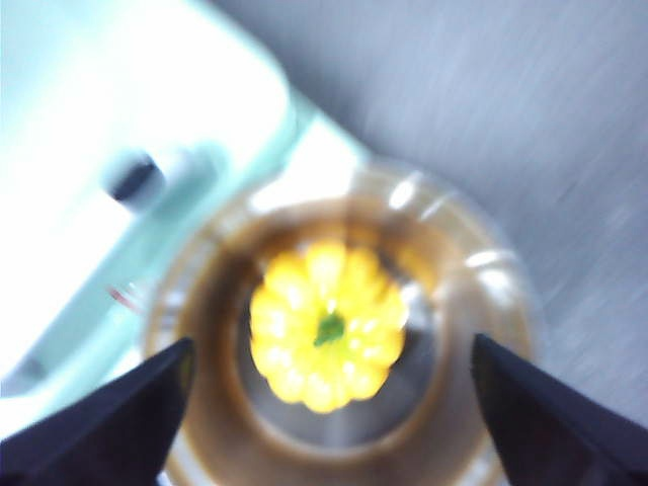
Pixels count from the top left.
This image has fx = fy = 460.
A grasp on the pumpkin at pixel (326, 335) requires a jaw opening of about 7.3 cm.
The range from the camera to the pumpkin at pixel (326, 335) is 20.7 cm.
